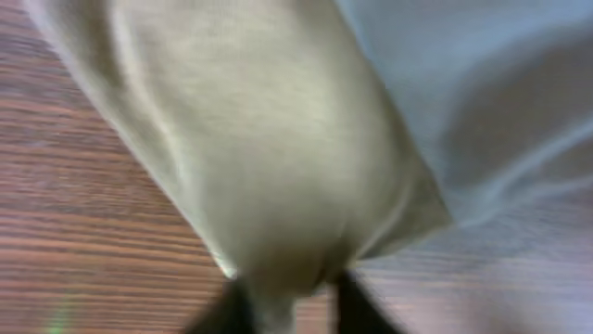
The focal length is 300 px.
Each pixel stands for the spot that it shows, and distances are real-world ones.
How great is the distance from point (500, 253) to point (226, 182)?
0.11m

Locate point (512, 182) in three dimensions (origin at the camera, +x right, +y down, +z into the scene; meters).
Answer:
(0.068, 0.005, 0.094)

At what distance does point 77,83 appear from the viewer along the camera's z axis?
0.205 ft

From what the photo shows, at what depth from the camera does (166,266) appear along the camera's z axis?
0.366 ft

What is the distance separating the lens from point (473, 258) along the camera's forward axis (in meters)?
0.12

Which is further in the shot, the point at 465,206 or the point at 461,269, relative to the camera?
the point at 461,269

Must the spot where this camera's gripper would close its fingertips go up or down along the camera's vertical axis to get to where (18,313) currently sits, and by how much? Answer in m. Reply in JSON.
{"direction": "down", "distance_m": 0.029}

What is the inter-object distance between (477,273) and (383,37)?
0.12m

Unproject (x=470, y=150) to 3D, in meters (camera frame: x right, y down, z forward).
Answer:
(0.050, -0.005, 0.086)

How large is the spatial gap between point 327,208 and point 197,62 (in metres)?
0.06

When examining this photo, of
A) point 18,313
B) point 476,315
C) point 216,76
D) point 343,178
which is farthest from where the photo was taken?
point 476,315

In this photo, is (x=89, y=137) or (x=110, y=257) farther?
(x=110, y=257)

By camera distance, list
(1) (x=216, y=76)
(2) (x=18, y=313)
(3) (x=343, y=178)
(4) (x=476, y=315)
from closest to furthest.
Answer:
(1) (x=216, y=76) → (3) (x=343, y=178) → (2) (x=18, y=313) → (4) (x=476, y=315)

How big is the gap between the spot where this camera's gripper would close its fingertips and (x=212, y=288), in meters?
0.05

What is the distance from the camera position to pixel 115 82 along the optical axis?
6.3 centimetres

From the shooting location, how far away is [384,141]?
0.267 feet

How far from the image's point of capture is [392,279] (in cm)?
12.9

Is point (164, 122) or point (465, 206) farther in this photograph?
point (465, 206)

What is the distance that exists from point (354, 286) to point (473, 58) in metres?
0.06

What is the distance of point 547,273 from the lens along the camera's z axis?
13.5 cm

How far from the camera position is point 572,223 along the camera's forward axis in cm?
11.0

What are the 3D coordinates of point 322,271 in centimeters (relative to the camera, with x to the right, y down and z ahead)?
(0.9, 3.6, 10.4)

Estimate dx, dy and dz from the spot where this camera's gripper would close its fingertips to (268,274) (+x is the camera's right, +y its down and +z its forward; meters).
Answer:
(-0.009, 0.003, 0.008)

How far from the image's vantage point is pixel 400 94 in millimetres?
75

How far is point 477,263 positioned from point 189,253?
117mm

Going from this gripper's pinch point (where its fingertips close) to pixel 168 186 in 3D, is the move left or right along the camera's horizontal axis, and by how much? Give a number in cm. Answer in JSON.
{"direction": "left", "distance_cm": 3.4}

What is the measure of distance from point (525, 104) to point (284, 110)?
63 millimetres
